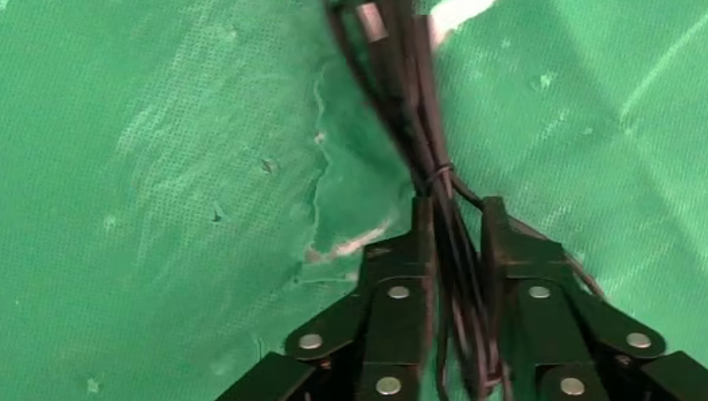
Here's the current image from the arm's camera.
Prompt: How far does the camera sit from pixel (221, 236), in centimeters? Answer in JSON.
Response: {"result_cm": 17.6}

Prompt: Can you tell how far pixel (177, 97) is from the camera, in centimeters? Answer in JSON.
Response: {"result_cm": 17.6}

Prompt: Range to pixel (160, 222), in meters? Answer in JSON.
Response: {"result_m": 0.176}

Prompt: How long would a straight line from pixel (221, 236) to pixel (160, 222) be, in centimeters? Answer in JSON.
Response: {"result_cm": 1.7}

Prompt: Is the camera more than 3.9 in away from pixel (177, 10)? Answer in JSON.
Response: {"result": true}

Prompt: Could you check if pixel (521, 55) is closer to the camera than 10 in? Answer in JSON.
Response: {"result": true}

